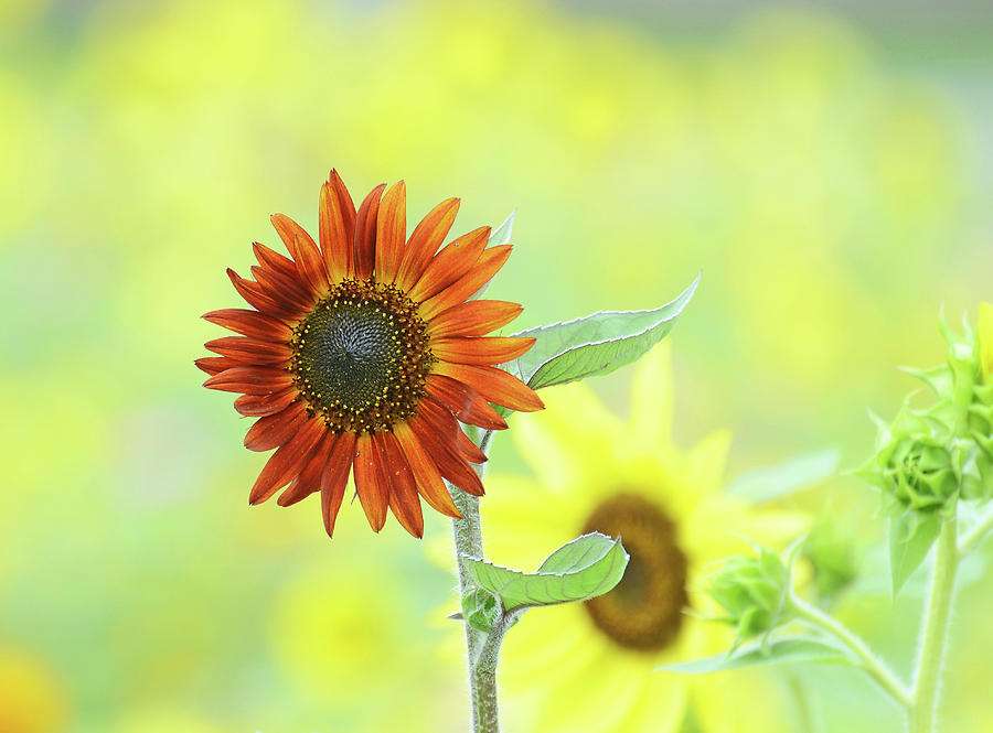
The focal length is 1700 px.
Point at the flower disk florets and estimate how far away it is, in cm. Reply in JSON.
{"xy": [362, 357], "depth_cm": 54.6}
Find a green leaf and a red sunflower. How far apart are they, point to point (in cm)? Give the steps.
Green leaf: at (764, 656), depth ≈ 65.9 cm
Red sunflower: at (369, 356), depth ≈ 54.7 cm
Offset in the image plane ≈ 18.5 cm
Depth offset = 65.9 - 54.7 = 11.2 cm
Distance = sqrt(offset in the image plane^2 + depth offset^2) = sqrt(18.5^2 + 11.2^2) = 21.6 cm
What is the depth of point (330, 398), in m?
0.55
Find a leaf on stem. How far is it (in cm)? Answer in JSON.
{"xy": [595, 342], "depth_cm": 54.9}
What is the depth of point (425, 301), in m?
0.55
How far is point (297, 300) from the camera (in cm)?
55.3
